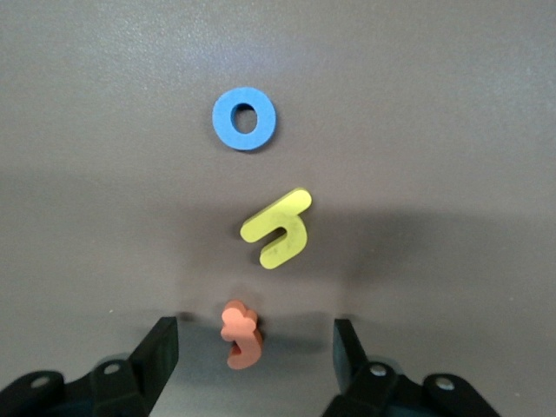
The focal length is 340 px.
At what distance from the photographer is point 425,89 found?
0.452 feet

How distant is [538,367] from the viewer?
16.1 cm

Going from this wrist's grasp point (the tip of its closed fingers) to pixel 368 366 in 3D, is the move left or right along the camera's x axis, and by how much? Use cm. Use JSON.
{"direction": "right", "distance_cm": 4.1}

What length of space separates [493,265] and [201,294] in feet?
0.440

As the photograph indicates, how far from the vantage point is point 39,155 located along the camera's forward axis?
0.474 feet

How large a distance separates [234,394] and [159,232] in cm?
8.9

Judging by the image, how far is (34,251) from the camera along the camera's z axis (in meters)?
0.153

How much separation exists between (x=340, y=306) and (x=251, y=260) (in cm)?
4.7

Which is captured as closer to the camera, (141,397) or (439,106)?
(141,397)

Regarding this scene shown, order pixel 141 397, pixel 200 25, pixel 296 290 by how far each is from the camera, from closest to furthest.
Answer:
pixel 141 397, pixel 200 25, pixel 296 290

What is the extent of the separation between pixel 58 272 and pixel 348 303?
0.135 metres

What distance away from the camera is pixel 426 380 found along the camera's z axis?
10.4 centimetres

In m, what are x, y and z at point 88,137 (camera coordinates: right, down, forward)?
(-0.082, -0.031, 0.143)

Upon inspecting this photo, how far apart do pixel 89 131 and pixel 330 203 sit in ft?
0.355

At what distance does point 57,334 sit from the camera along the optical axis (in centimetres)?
16.0

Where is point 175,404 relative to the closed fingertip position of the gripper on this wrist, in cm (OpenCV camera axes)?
(-4.2, 3.8, 0.3)

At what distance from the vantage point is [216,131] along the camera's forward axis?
135 millimetres

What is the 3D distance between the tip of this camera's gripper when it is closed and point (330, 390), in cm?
4.6

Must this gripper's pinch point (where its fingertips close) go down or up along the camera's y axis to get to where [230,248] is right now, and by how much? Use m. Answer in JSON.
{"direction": "up", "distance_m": 0.043}

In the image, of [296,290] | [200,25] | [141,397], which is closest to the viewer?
[141,397]

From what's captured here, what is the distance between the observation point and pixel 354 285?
0.154 meters

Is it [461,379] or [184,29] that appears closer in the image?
[461,379]

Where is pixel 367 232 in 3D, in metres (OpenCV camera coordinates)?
(0.039, 0.010, 0.149)

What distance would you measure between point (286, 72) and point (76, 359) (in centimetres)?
16.7

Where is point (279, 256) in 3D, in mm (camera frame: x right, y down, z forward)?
(0, 20, 144)

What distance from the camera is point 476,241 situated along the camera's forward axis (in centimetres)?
15.0

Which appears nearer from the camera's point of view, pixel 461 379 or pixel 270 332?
pixel 461 379
